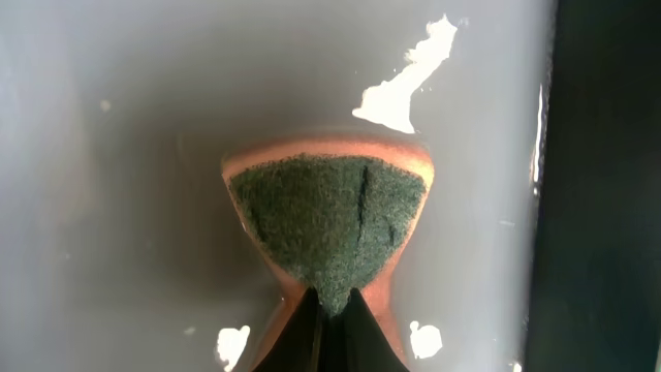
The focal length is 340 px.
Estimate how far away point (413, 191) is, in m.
0.09
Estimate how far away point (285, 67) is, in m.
0.09
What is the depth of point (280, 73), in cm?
9.3
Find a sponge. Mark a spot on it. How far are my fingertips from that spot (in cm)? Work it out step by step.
Where the fingertips would meet: at (328, 305), depth ≈ 9.5 cm
Sponge: at (328, 191), depth ≈ 8.8 cm
Ahead = object depth - fingertip depth = 8.8 - 9.5 = -0.7 cm
Right of the fingertips ≈ 0.0 cm
Down from the fingertips ≈ -3.2 cm
Straight-line distance = sqrt(ahead^2 + right^2 + down^2) = sqrt((-0.7)^2 + 0.0^2 + (-3.2)^2) = 3.3 cm
